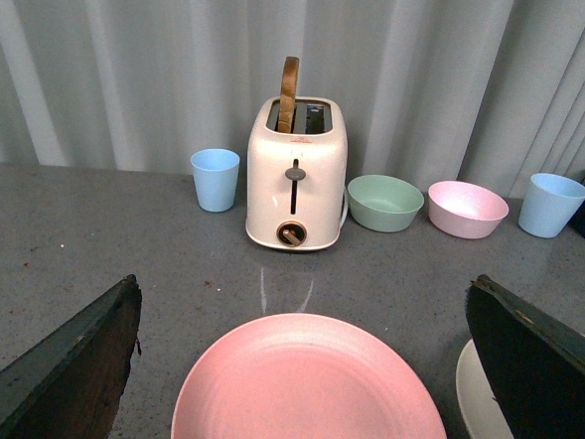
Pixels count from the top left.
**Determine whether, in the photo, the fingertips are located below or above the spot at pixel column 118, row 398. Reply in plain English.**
In the photo, the fingertips are above the spot at pixel column 118, row 398.

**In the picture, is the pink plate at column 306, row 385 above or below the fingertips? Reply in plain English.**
In the picture, the pink plate at column 306, row 385 is below the fingertips.

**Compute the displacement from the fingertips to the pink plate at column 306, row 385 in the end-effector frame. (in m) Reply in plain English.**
0.030 metres to the right, 0.279 metres down and 0.171 metres forward to reach the pink plate at column 306, row 385.

